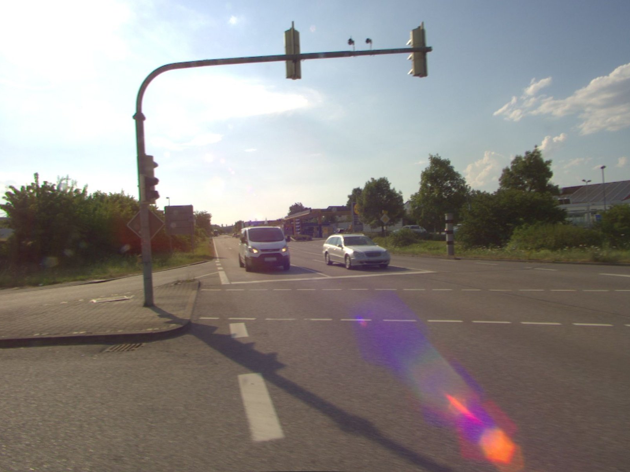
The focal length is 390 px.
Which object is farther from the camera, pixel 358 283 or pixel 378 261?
pixel 378 261

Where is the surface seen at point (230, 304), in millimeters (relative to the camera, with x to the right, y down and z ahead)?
(-1944, 1519, 8800)

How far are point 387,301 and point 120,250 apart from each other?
88.5ft

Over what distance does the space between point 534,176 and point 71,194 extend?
37.0m

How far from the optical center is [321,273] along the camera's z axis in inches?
619

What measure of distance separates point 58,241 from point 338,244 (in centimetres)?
1770

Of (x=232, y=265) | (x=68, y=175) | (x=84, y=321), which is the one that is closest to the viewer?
(x=84, y=321)

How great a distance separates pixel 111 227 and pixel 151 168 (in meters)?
21.3

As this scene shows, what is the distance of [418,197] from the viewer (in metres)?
44.6

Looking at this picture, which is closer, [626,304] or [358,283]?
[626,304]

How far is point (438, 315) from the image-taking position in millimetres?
7107

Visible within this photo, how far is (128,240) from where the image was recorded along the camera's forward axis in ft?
91.7

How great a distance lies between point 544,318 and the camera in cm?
686

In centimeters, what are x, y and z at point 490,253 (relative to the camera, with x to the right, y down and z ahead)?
(966, 97, 2163)

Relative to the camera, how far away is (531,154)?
3639 cm

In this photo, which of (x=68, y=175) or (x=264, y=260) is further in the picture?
(x=68, y=175)

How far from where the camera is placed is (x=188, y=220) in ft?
114

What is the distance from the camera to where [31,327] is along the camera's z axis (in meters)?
6.44

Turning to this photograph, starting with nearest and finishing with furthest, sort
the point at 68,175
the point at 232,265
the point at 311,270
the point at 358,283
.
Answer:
the point at 358,283 < the point at 311,270 < the point at 232,265 < the point at 68,175

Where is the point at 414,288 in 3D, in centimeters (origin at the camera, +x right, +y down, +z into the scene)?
(272, 140, 1071)

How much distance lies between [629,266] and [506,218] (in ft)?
32.2

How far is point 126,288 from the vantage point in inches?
490

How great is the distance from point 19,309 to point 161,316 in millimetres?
4097
